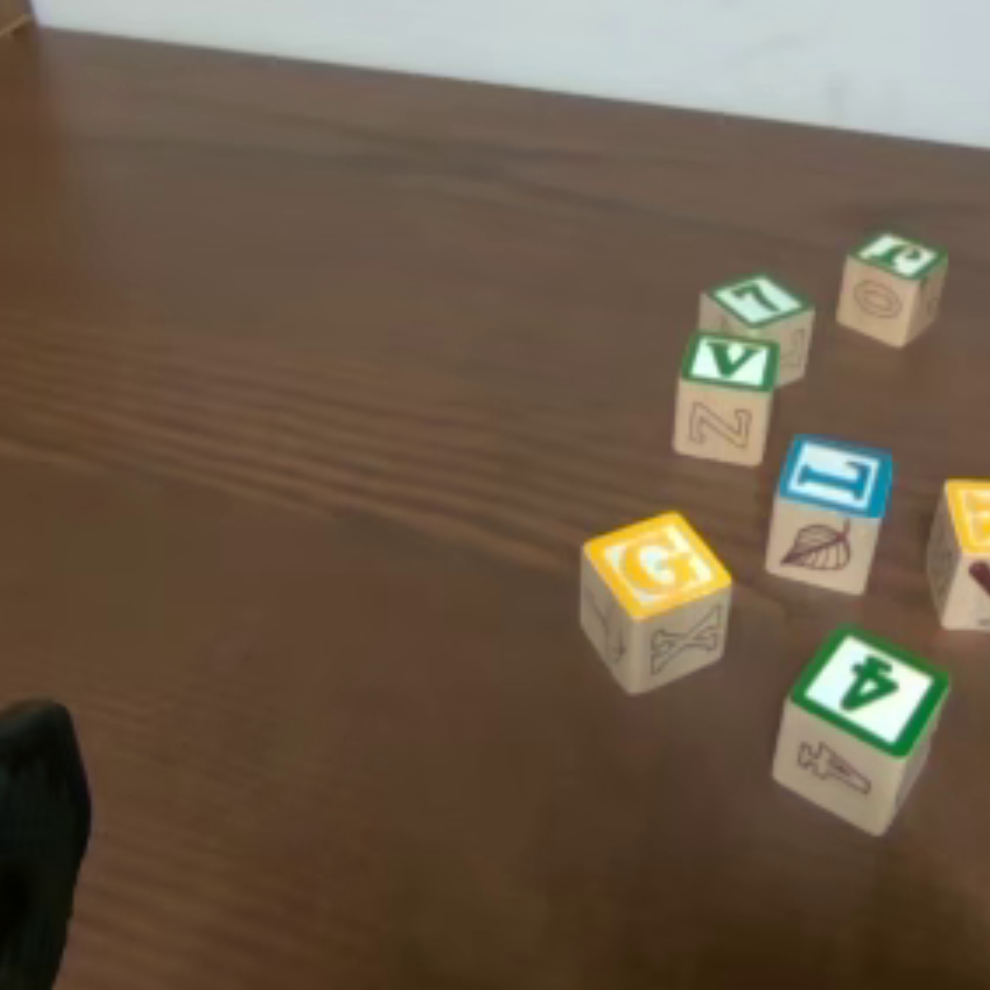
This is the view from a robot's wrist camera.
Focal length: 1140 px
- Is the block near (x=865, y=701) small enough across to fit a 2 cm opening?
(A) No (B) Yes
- (A) No
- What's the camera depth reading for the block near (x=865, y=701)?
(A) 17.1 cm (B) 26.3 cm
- (B) 26.3 cm
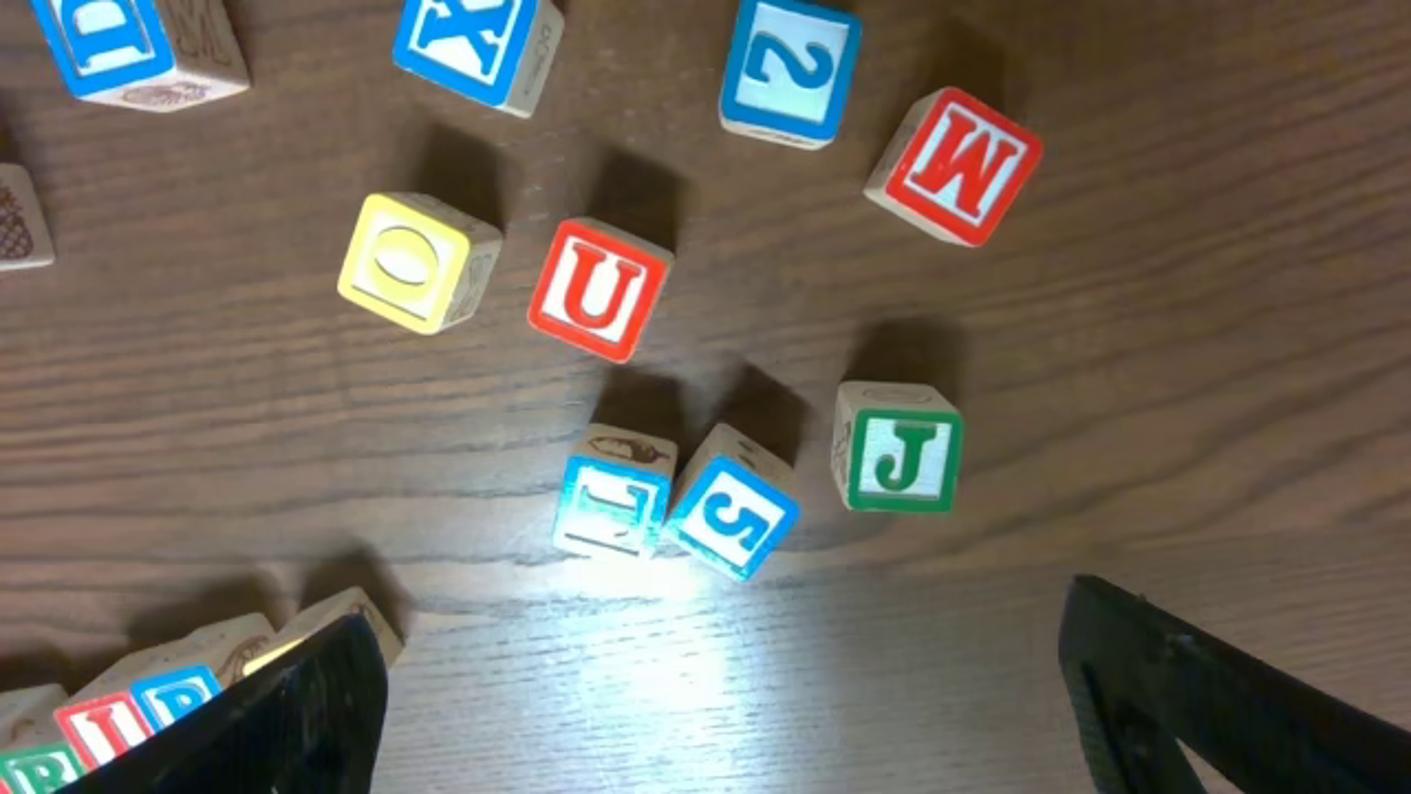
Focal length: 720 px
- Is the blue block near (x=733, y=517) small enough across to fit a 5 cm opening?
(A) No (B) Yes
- (B) Yes
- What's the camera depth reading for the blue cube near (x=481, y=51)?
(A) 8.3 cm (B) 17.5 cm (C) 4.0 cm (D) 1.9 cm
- (B) 17.5 cm
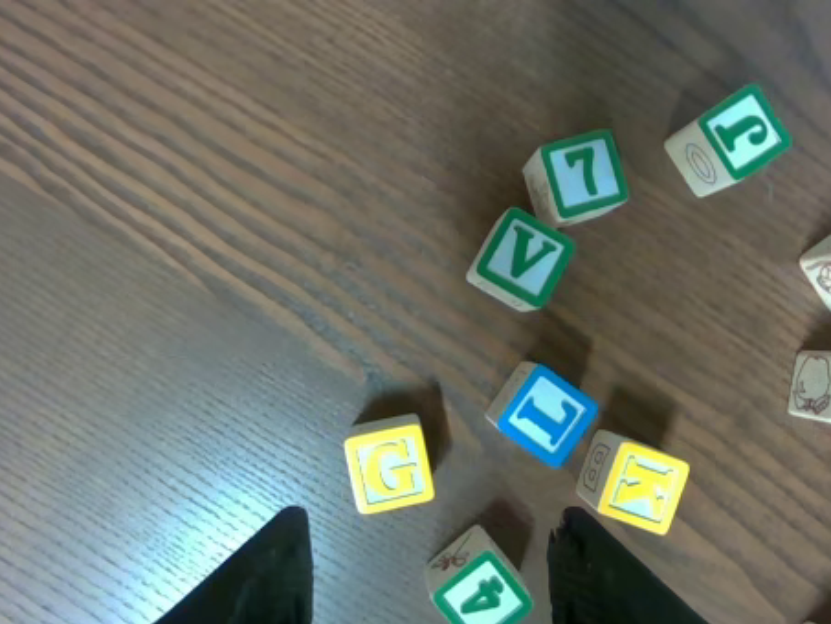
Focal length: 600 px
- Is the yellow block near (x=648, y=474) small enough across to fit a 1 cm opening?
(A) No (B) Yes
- (A) No
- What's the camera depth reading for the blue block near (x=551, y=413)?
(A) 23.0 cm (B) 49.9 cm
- (A) 23.0 cm
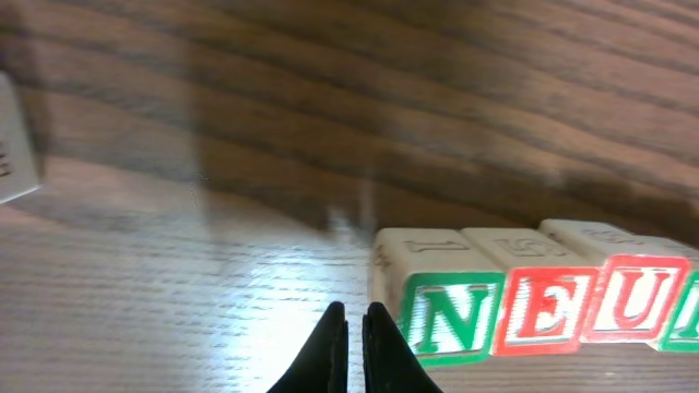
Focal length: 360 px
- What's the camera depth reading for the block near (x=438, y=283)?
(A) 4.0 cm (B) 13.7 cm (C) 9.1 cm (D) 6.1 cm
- (C) 9.1 cm
